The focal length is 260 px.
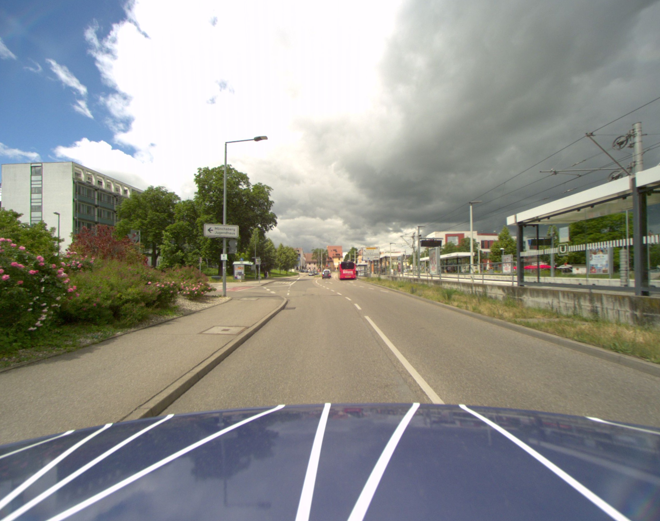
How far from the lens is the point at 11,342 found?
13.6ft

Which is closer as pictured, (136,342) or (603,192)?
(136,342)

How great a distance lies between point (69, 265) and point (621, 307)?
1495cm

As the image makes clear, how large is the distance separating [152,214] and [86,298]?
42.8 m

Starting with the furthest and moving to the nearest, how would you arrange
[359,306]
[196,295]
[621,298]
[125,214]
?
[125,214] > [359,306] > [196,295] > [621,298]

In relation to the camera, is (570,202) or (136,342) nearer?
(136,342)

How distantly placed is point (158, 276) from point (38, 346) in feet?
12.6

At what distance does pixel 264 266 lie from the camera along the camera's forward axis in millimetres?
54151

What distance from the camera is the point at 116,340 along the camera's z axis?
575 cm

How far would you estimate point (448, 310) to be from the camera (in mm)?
9583

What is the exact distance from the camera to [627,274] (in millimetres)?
10900

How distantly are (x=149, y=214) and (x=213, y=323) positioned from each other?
42.0m

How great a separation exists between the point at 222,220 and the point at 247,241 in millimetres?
5220

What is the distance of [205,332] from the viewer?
6730 millimetres

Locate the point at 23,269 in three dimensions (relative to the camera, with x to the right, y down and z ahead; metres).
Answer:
(-5.26, 0.17, 4.45)

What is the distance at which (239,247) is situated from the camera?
3991 centimetres

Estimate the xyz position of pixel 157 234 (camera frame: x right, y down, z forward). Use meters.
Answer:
(-28.23, -4.12, 42.81)

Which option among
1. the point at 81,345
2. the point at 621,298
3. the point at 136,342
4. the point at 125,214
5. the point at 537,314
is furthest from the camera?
the point at 125,214

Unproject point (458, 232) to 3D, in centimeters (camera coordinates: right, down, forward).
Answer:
(3853, -820, 7981)

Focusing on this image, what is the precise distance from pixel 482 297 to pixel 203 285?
12121mm

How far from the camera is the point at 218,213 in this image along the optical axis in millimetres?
48305

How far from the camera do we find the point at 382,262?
38.0m

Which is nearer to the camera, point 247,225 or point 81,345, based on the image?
point 81,345
